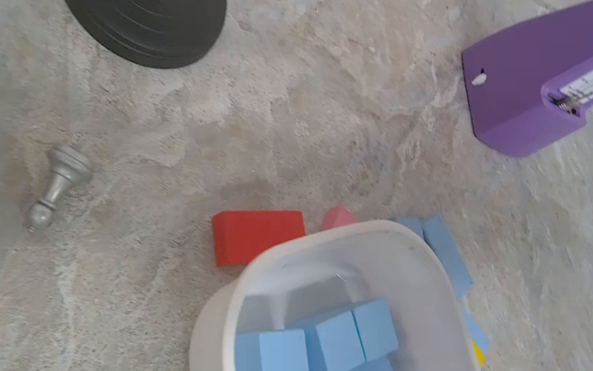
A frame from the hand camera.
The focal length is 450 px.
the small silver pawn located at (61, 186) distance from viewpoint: 208 millimetres
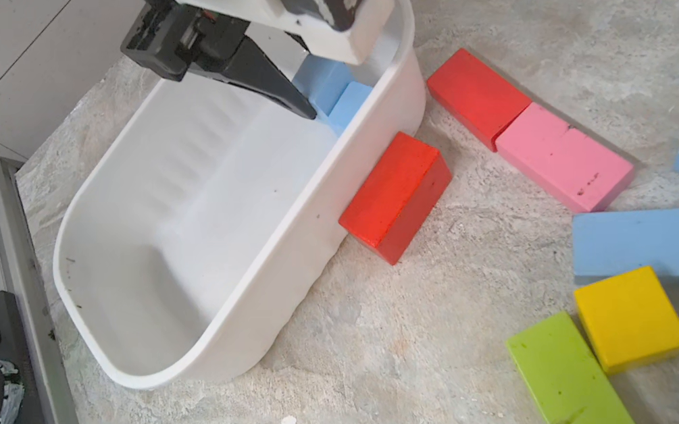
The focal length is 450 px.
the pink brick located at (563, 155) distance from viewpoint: 222 millimetres
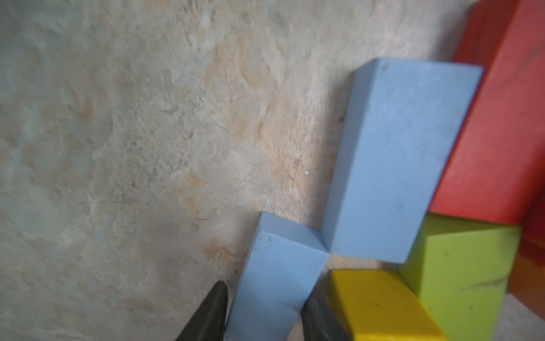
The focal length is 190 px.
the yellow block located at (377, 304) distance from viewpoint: 69 millimetres
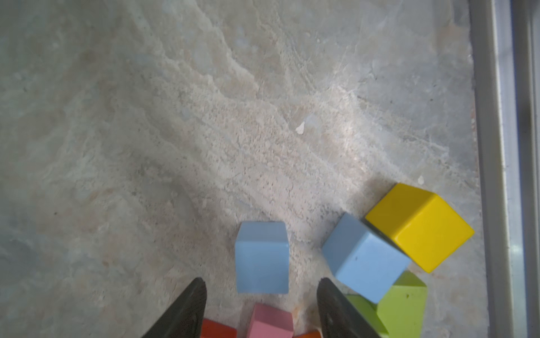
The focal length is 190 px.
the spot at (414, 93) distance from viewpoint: 110 millimetres
